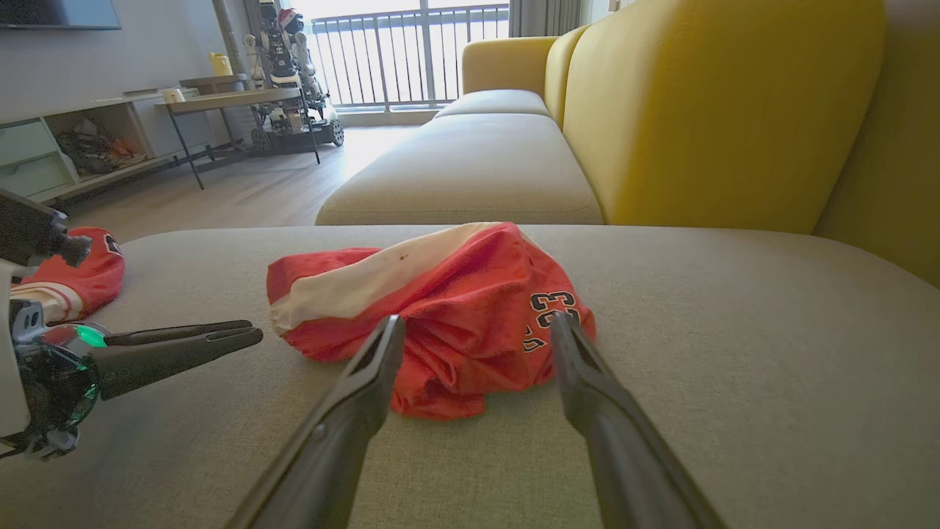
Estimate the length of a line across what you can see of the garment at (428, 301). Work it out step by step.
Physical span ≈ 11.8 cm
Endpoints: (417, 237), (450, 420)
Span in the image = √((450 − 417)² + (420 − 237)²) = 186 px
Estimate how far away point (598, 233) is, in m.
0.441
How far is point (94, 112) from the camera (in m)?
2.026
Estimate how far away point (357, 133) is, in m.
3.468
